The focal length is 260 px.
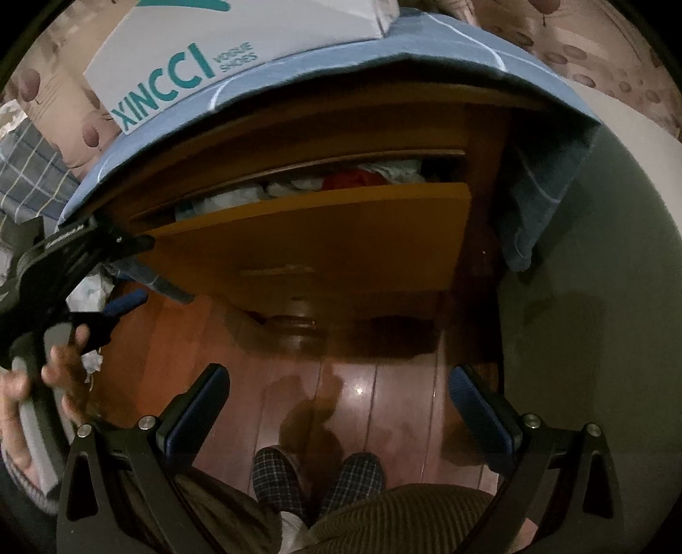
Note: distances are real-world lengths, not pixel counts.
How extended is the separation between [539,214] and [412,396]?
1.400 ft

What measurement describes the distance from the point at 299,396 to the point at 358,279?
0.33 m

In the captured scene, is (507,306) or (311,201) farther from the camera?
(507,306)

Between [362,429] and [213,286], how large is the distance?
0.38 meters

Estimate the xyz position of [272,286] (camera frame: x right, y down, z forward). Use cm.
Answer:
(-9.4, -0.7, 35.7)

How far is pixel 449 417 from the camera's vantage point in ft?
1.45

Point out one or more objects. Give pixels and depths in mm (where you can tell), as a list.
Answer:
- white shoe box [192, 56]
- glossy wooden floor [384, 384]: 499 mm
- blue cloth [384, 47]
- grey wall [597, 298]
- wooden drawer [320, 239]: 236 mm

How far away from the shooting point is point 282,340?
585 mm

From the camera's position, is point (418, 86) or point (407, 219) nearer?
point (418, 86)

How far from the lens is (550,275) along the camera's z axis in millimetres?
215

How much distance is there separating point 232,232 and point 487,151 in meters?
0.23

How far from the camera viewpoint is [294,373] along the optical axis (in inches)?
21.52

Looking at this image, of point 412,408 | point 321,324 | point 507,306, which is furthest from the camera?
point 321,324

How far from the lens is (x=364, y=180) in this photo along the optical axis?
212 millimetres

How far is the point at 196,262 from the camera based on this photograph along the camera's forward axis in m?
0.30

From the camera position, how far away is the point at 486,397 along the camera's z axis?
7.5 centimetres

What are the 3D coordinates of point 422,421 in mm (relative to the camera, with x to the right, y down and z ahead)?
(161, 256, 451)

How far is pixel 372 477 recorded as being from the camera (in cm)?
38.9
